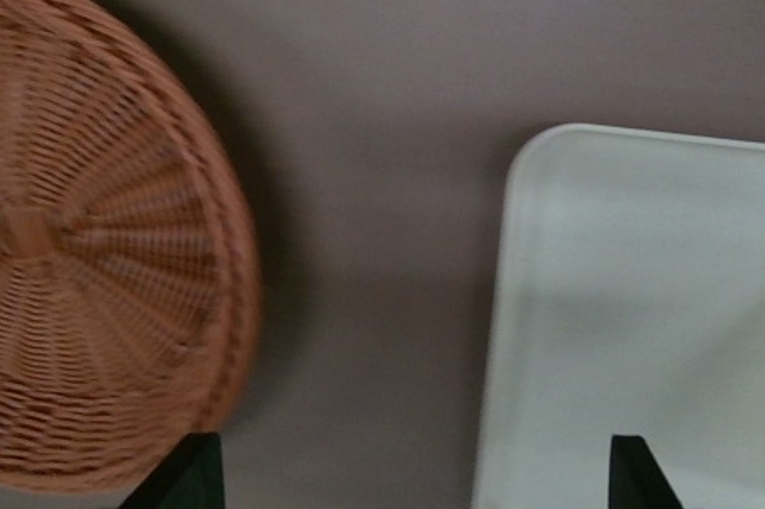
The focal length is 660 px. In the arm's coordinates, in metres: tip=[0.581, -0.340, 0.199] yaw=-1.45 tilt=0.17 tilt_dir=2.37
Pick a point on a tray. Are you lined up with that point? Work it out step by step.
Tray: at (635, 308)
Where the gripper would land: (492, 232)
Error right in the image ≈ 0.078 m
Error up in the image ≈ -0.041 m
Image right, in the arm's axes = (cos(yaw), sin(yaw)) = (cos(-1.45), sin(-1.45)) = (0.121, -0.993)
Image up, in the arm's axes = (-sin(yaw), cos(yaw)) = (0.993, 0.121)
Move = error right * image right + error up * image up = 0.078 * (0.121, -0.993) + (-0.041) * (0.993, 0.121) = (-0.031, -0.082) m
New position = tip + move = (0.581, -0.340) + (-0.031, -0.082) = (0.550, -0.422) m
Distance to move = sqrt((-0.031)^2 + (-0.082)^2) = 0.088 m
Lined up (within 0.02 m)? 0.088 >= 0.02, so no
